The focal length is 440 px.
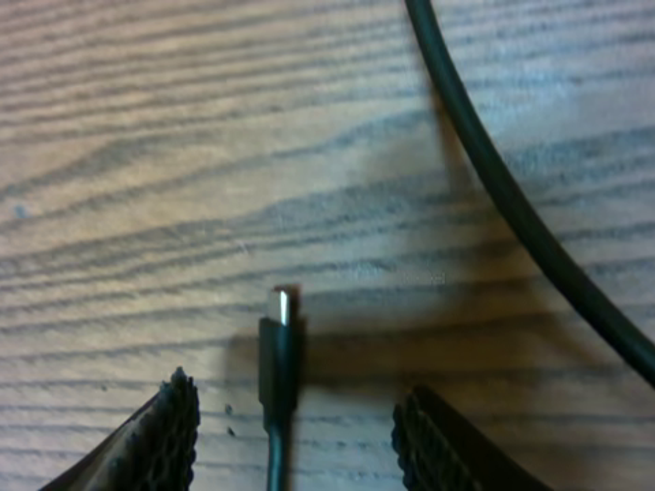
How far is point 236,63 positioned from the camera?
0.106m

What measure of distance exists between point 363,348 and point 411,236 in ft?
0.092

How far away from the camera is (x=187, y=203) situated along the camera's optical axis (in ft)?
0.369

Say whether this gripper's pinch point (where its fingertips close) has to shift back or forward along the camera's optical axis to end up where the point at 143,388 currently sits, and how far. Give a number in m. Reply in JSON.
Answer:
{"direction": "forward", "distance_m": 0.026}

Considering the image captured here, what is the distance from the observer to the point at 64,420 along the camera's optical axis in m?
0.129

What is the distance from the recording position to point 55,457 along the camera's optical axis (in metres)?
0.131

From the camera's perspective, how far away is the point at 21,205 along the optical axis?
128 millimetres

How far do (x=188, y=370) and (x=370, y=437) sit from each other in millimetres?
50

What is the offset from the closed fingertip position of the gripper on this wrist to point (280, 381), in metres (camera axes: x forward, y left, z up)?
(0.011, 0.007, 0.002)

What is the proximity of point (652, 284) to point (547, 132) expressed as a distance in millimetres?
35

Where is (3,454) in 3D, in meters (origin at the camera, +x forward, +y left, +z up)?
(0.137, 0.104, -0.067)

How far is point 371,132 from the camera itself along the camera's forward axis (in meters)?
0.099

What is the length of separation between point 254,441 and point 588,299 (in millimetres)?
84

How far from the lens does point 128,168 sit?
11.7 centimetres

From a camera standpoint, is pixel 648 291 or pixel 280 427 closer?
pixel 648 291

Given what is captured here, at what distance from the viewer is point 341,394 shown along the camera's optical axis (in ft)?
0.345

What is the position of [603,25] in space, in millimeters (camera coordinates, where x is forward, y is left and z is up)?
(86, -53, 42)

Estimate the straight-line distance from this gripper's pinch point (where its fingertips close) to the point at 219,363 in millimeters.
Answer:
31

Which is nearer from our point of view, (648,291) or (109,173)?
(648,291)

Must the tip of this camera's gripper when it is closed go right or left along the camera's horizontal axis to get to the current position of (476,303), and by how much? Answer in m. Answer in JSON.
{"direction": "right", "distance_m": 0.036}

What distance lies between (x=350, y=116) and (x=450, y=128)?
0.022m

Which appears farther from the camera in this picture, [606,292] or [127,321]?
[127,321]

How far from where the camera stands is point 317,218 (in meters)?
0.104

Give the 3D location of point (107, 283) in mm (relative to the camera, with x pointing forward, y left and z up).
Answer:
(121, 62, -10)

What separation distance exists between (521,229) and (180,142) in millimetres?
83
